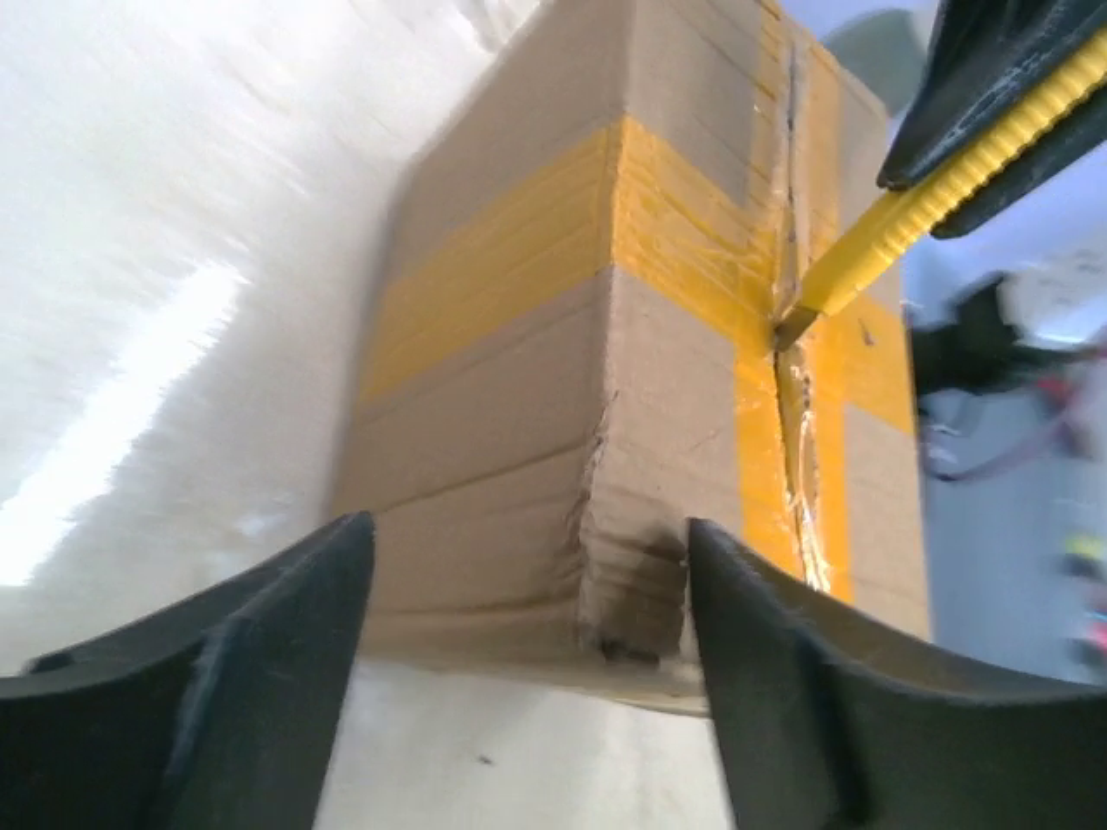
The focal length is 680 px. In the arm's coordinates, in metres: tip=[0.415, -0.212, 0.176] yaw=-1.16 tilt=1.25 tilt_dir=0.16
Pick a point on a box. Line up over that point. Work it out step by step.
Box: pixel (609, 225)
Where the gripper would land: (429, 554)
Offset right in the image ≈ 0.015 m
Offset up in the image ≈ 0.077 m
Image right, in the arm's axes = (cos(yaw), sin(yaw)) = (cos(-1.16), sin(-1.16)) = (0.399, -0.917)
Image up, in the arm's axes = (-sin(yaw), cos(yaw)) = (0.917, 0.399)
Move = offset right × image right + offset up × image up = 0.015 × (0.399, -0.917) + 0.077 × (0.917, 0.399) = (0.077, 0.017) m
Goal = tip + move = (0.415, -0.212) + (0.077, 0.017) = (0.492, -0.195) m
Length of the move = √(0.077² + 0.017²) = 0.079 m
Lined up already (within 0.02 m)? 0.079 ≥ 0.02, so no
